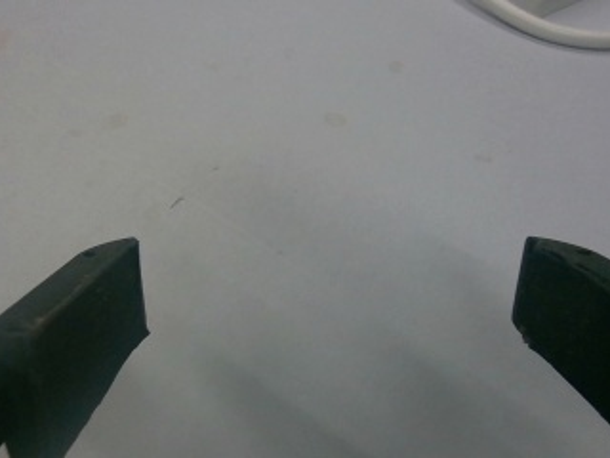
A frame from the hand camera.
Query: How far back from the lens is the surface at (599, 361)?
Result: about 2.9 in
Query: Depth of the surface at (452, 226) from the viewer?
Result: about 5.6 in
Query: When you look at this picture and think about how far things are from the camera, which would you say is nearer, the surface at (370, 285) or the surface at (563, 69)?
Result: the surface at (370, 285)
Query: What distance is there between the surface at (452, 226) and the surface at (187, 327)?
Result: about 3.6 in
